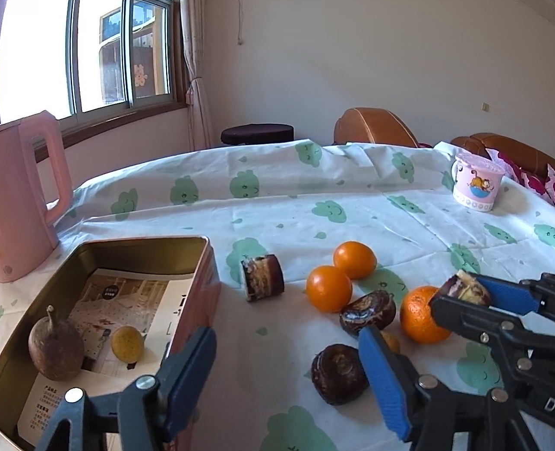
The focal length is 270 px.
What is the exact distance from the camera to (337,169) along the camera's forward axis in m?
0.410

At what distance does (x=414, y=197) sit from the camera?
0.396 metres

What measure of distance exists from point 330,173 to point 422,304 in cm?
28.6

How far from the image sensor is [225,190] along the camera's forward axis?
38.2 centimetres

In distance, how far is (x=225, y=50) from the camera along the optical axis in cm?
207.9

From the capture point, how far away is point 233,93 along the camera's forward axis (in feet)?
7.475

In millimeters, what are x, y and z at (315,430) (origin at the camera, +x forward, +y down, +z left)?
(113, 113, -20)

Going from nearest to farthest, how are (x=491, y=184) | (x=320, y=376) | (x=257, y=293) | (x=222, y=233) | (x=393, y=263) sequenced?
(x=320, y=376) < (x=257, y=293) < (x=393, y=263) < (x=222, y=233) < (x=491, y=184)

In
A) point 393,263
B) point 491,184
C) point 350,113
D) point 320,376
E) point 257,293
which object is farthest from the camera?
point 350,113

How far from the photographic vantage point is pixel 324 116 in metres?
2.332

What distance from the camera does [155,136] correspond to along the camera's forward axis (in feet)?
5.587

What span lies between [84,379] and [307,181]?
1.219 feet

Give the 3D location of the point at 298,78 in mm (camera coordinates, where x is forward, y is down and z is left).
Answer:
(2182, -1381, -179)

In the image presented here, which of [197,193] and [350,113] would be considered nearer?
[197,193]

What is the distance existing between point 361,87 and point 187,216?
7.871 ft

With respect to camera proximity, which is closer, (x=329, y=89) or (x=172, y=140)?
(x=172, y=140)

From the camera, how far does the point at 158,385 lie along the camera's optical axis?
0.066 metres

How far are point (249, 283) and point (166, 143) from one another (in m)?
1.993

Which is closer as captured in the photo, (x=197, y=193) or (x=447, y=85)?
(x=197, y=193)

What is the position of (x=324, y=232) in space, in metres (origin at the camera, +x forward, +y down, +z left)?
(0.297, 0.007, -0.054)

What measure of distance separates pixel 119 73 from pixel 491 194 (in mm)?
1983

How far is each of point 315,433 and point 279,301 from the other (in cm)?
11.0

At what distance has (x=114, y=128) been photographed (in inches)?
49.59
